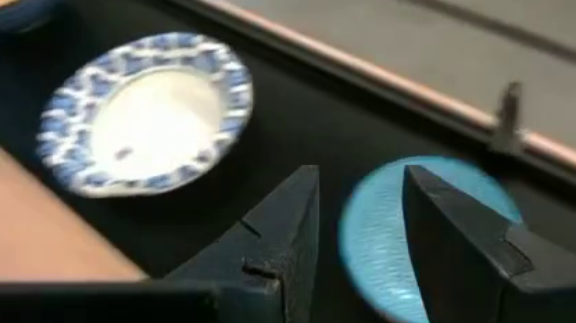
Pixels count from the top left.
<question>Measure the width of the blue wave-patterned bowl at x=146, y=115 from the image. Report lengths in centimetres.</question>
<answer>16.6 centimetres</answer>
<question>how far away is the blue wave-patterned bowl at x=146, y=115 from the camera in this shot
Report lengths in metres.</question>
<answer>0.390 metres</answer>
